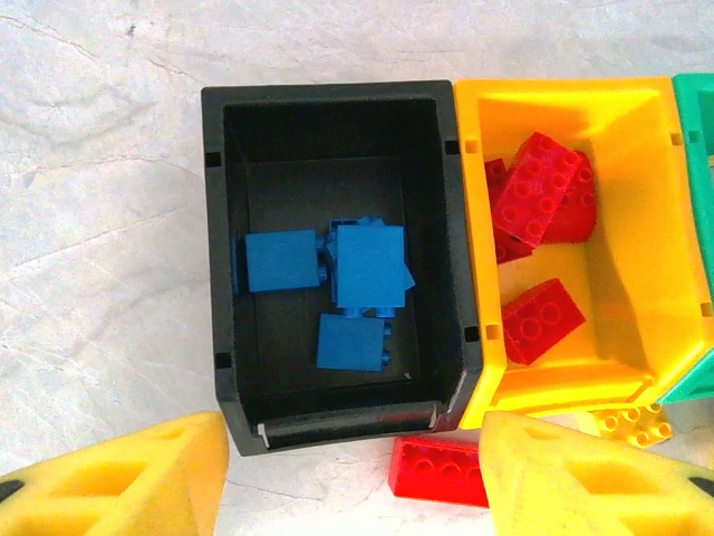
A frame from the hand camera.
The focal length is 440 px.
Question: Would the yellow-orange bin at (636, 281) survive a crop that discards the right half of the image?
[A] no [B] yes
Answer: A

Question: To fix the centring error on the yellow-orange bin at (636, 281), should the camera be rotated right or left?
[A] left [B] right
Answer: B

